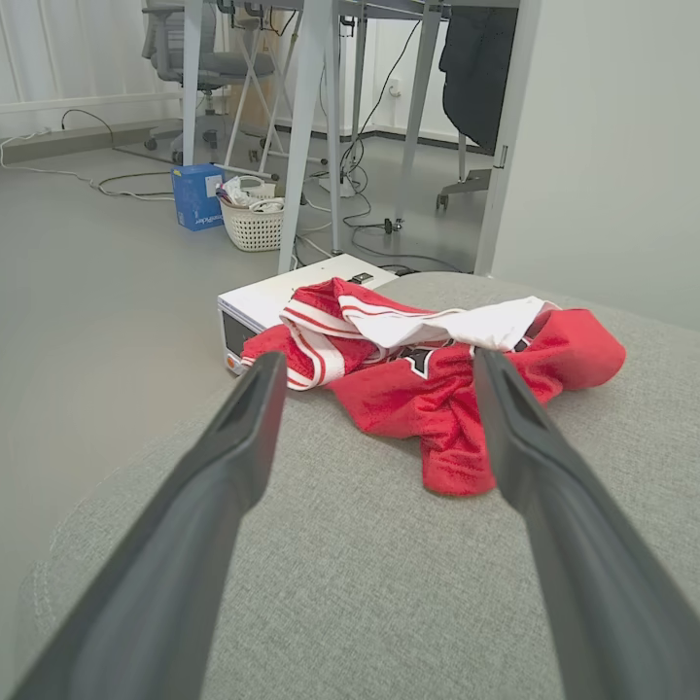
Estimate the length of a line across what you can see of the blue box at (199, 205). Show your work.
Real size ≈ 21.0 cm
Edge pixels: (196, 164), (201, 229)
Size in the image = √((201 - 196)² + (229 - 164)²) = 65 px
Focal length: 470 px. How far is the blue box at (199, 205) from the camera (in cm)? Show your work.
Distance = focal length × real size / size in the image = 470 × 21.0 / 65 = 151.8 cm
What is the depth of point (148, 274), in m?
1.348
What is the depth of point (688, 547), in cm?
24.0
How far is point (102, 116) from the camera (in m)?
2.619
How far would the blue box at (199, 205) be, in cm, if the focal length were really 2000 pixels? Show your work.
Distance = focal length × real size / size in the image = 2000 × 21.0 / 65 = 646.2 cm
